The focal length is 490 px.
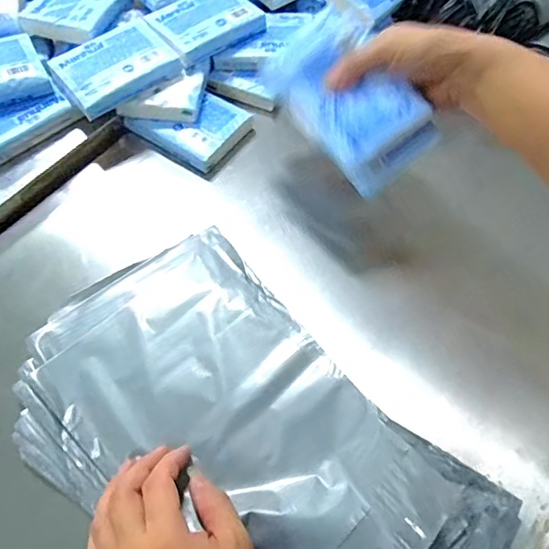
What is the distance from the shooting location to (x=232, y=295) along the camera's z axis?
446mm

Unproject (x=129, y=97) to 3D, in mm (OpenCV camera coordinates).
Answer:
(-151, -184, 502)

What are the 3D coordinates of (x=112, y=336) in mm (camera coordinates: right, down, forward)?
(-140, 54, 419)

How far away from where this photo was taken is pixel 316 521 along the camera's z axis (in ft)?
1.144

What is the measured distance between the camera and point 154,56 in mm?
507

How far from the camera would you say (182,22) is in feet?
1.771

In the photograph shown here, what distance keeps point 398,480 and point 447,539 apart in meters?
0.053

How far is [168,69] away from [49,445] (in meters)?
0.381

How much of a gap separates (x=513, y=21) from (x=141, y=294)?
519 mm

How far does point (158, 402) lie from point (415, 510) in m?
0.210

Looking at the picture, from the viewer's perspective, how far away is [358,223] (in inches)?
20.94

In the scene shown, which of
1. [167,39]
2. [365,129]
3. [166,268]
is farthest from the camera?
[167,39]

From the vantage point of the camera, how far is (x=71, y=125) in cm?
51.0

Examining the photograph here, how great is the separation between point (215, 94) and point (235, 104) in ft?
0.087

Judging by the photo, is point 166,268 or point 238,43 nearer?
point 166,268

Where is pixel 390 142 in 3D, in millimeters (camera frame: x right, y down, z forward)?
(98, -112, 412)

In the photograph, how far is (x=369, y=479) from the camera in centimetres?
35.6

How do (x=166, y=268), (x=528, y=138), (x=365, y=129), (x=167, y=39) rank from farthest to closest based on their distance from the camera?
(x=167, y=39)
(x=166, y=268)
(x=365, y=129)
(x=528, y=138)

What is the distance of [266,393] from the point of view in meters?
0.398

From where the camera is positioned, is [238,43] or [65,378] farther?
[238,43]

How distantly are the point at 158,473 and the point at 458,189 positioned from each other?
0.387m

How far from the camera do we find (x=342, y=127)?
0.413 metres

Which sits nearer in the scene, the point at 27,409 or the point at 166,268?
the point at 27,409
